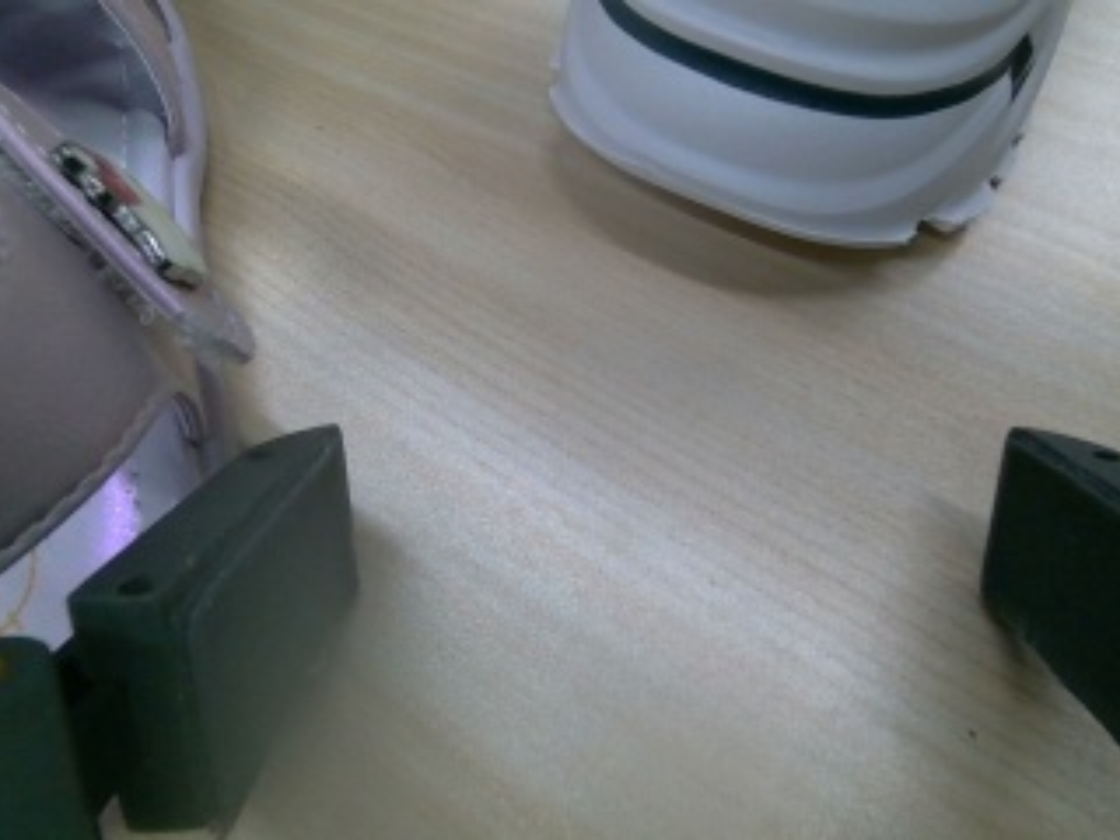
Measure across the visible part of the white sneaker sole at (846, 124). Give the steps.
Physical span: about 7.6 cm
Endpoints: (565, 124), (1027, 124)
Span in the image = 1027 - 565 = 462 px
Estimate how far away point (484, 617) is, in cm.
9.9
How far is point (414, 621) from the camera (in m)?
0.10
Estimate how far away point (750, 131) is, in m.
0.10
